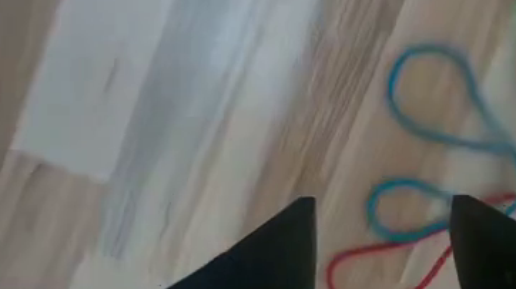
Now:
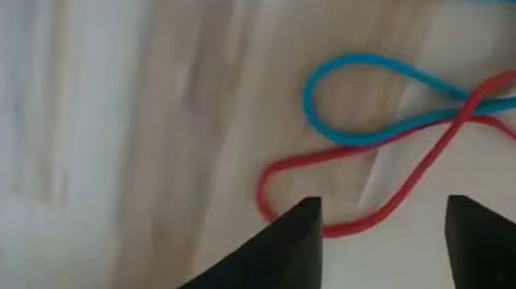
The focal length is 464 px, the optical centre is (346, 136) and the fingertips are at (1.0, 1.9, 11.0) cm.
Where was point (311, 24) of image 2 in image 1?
[376, 160]
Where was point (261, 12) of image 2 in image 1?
[346, 149]
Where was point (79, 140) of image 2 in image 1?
[206, 230]
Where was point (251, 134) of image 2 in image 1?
[329, 232]
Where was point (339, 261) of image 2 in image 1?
out of view
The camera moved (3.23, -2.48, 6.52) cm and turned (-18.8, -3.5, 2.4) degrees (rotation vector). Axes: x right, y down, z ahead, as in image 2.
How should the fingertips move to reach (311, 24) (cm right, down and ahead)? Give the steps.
Same point in image 1: (376, 160)
Lens distortion: small
With the camera's turn undone = (376, 160) rotated by (18.8, 3.5, -2.4) degrees = (404, 2)
Disparity in x = 404 − 311 = 93 px
Pixels from centre = 404 − 346 = 58 px
Depth = (focal length × move right − pixels from centre × move ahead) / disparity = (464 × 3.23 − 58 × 6.52) / 93 = (1498.72 − 378.16) / 93 = 1120.56 / 93 = 12.0 cm
Right of the camera = (x − centre x) × depth / focal length = (311 − 346) × 12.0 / 464 = -0.9 cm
Down from the camera = (y − centre y) × depth / focal length = (24 − 136) × 12.0 / 464 = -2.9 cm
Offset = (right, down, depth) − fingertips = (-0.9, -2.9, 12.0) − (1.0, 1.9, 11.0) = (-1.9, -4.8, 1.0) cm
Between the fingers? no
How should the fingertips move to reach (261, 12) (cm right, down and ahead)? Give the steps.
Same point in image 1: (346, 149)
Lens distortion: small
With the camera's turn undone = (346, 149) rotated by (18.8, 3.5, -2.4) degrees = (373, -8)
Disparity in x = 373 − 261 = 112 px
Pixels from centre = 373 − 346 = 27 px
Depth = (focal length × move right − pixels from centre × move ahead) / disparity = (464 × 3.23 − 27 × 6.52) / 112 = (1498.72 − 176.04) / 112 = 1322.68 / 112 = 11.8 cm
Right of the camera = (x − centre x) × depth / focal length = (261 − 346) × 11.8 / 464 = -2.2 cm
Down from the camera = (y − centre y) × depth / focal length = (12 − 136) × 11.8 / 464 = -3.2 cm
Offset = (right, down, depth) − fingertips = (-2.2, -3.2, 11.8) − (1.0, 1.9, 11.0) = (-3.2, -5.1, 0.8) cm
Between the fingers? no
